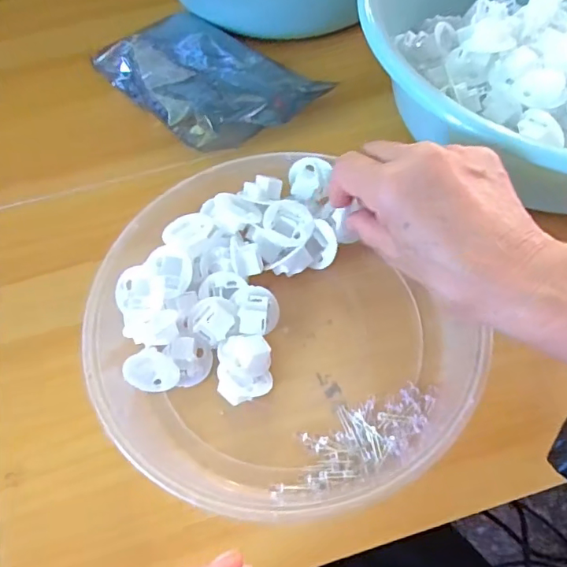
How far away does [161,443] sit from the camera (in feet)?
0.98

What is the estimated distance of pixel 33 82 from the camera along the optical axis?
1.597ft

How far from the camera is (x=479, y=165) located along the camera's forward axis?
252 millimetres

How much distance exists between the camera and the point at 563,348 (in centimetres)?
23.0

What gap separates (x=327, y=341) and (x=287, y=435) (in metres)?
0.06

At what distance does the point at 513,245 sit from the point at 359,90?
220 millimetres

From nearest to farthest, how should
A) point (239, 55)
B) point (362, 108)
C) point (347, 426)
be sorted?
point (347, 426) → point (362, 108) → point (239, 55)

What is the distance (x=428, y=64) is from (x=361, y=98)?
57 mm

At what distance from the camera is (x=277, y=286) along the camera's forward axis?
34.5cm

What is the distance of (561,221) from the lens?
0.39 m

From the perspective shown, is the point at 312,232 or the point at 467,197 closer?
the point at 467,197

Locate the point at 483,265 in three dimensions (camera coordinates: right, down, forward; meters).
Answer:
(0.093, -0.008, 0.239)

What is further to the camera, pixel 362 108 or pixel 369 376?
pixel 362 108

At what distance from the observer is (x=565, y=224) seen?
38.8 cm

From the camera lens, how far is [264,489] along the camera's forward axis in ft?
0.93

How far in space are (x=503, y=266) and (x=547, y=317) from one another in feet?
0.10

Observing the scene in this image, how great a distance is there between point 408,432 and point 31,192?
33.5 centimetres

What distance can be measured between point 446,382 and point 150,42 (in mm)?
373

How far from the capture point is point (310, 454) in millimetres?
293

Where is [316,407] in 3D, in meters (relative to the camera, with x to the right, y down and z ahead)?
(0.020, 0.074, 0.308)

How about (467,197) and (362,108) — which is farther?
(362,108)

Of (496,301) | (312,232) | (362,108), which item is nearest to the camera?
(496,301)

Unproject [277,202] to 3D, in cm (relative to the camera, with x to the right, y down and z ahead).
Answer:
(-0.4, -5.4, 34.1)
